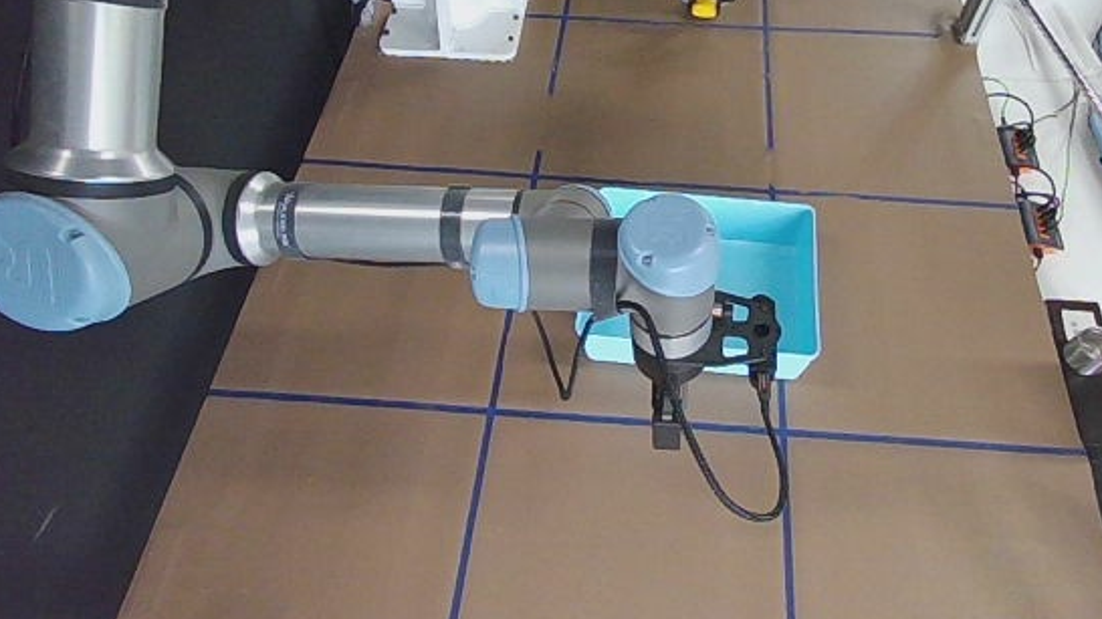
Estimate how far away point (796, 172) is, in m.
1.263
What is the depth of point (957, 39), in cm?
143.8
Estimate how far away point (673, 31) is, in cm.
145.9
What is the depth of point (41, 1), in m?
0.556
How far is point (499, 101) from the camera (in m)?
1.352
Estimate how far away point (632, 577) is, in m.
0.907
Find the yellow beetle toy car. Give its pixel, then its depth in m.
(705, 5), 1.458 m
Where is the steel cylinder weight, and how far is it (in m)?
(1090, 351), 1.084 m
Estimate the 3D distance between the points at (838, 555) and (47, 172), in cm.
90.5
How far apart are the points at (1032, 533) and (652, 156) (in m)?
0.760
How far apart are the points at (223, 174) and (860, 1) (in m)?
1.233
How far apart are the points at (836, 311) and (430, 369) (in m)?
0.598
